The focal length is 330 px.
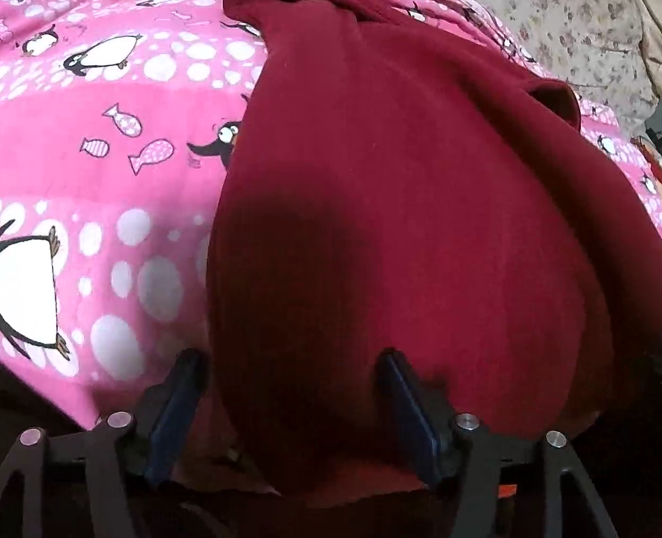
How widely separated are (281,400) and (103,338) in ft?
0.216

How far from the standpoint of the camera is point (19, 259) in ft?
0.261

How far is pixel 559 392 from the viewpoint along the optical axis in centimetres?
12.9

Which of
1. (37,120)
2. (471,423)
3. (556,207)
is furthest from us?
(556,207)

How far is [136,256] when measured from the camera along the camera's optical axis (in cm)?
10.1

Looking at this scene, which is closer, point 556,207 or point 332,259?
point 332,259

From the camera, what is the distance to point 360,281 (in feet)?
0.366

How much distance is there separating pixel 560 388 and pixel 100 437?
189 mm

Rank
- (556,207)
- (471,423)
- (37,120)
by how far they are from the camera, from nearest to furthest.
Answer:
(471,423)
(37,120)
(556,207)

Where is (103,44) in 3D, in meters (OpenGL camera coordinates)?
(-0.135, 0.143, -0.130)

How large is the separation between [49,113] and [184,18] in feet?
0.430

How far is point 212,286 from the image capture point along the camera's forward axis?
0.330 feet

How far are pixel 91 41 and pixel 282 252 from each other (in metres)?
0.211

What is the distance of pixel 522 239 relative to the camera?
0.494 ft

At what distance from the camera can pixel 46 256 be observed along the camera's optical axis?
85mm

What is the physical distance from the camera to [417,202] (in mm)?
133

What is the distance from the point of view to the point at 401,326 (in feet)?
0.376

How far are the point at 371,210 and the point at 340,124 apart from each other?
1.60 inches

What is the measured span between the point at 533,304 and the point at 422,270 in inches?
2.70

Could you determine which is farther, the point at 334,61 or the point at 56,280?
the point at 334,61

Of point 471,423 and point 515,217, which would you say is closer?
point 471,423

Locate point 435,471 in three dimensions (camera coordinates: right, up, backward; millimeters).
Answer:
(26, -46, -63)

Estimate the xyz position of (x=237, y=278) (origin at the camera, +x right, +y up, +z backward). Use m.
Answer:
(-0.030, -0.003, -0.101)
